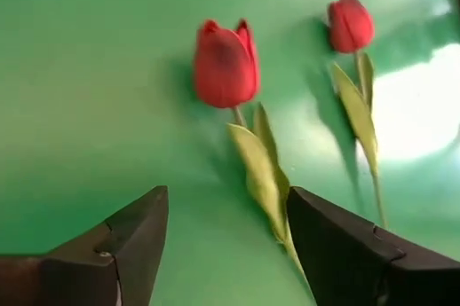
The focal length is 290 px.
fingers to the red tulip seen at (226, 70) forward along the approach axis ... 62 millimetres
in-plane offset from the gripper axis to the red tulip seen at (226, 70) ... right 8 millimetres / up 43 millimetres
